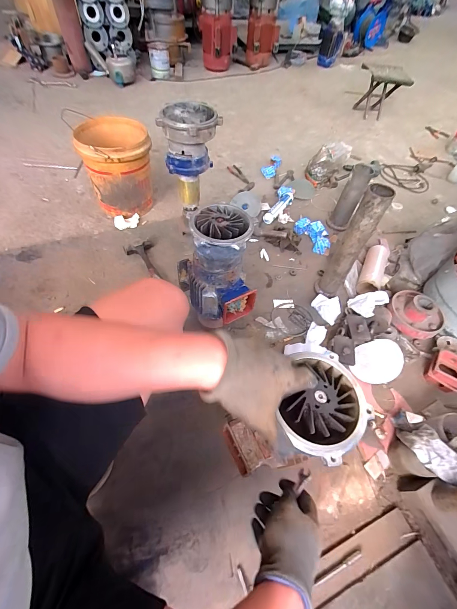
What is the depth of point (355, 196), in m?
1.252
